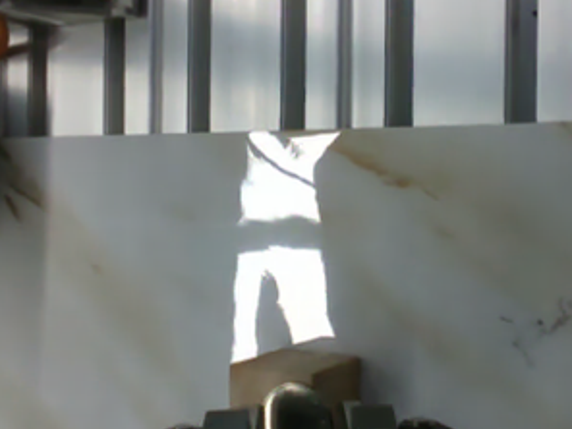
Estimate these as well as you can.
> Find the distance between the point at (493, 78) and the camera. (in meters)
0.267 meters.
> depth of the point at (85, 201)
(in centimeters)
34.4 centimeters.
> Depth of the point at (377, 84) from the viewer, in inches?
11.3 inches.
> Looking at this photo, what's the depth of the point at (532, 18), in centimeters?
26.3 centimeters.
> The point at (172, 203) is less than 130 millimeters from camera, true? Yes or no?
No.
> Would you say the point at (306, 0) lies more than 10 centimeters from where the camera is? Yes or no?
Yes.
